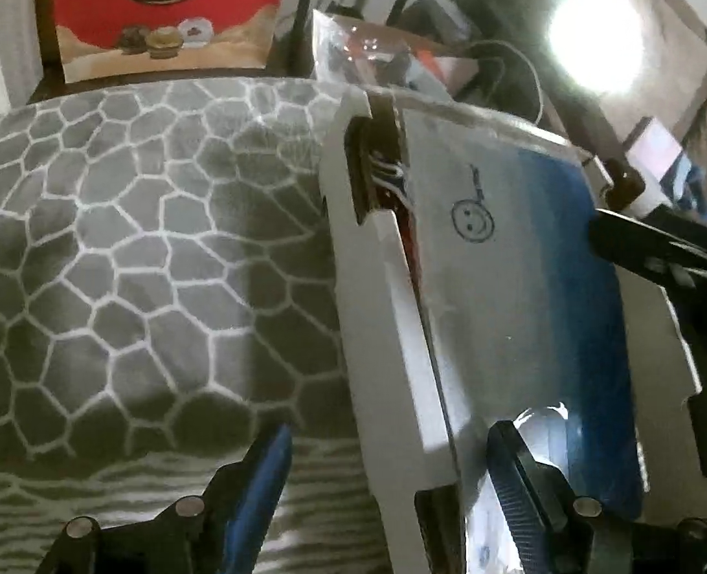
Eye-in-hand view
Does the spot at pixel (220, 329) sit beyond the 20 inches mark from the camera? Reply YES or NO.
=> NO
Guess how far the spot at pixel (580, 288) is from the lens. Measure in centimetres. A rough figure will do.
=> 15
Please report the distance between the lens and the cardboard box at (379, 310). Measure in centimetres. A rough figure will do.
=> 13
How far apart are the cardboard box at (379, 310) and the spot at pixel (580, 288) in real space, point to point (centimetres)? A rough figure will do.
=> 9
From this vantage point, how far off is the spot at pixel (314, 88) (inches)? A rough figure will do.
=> 10
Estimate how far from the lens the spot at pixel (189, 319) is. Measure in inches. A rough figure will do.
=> 6
